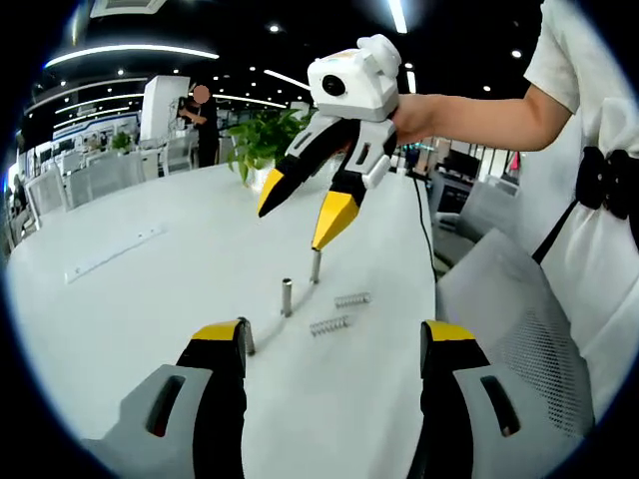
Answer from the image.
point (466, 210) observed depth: 1475mm.
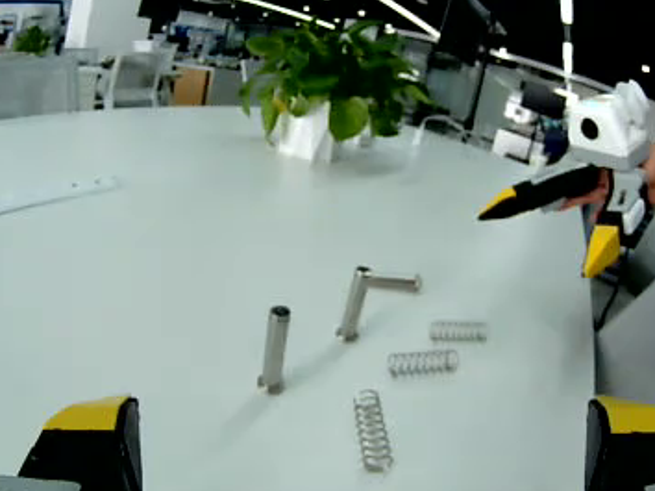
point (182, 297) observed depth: 291mm.
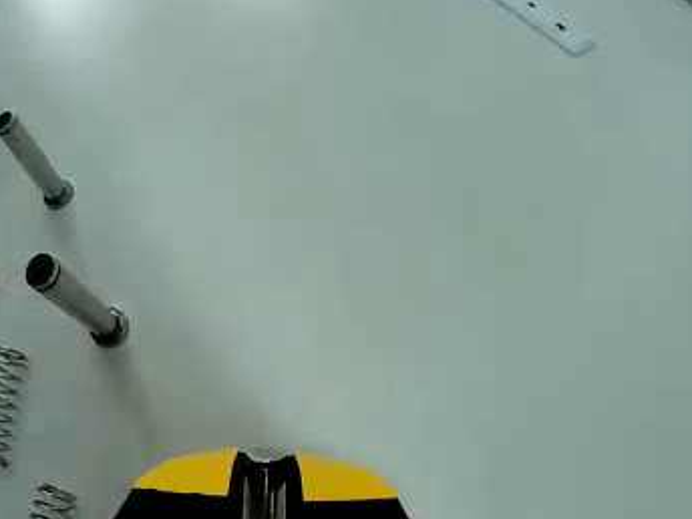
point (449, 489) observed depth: 143mm.
